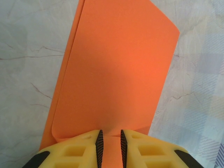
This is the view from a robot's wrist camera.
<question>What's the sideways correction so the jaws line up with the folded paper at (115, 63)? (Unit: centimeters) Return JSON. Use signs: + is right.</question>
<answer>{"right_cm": 0.3}</answer>
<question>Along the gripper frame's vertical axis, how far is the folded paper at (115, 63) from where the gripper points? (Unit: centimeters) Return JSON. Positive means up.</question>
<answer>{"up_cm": 4.5}</answer>
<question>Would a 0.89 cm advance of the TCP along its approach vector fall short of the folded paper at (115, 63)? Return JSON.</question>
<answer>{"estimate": true}</answer>
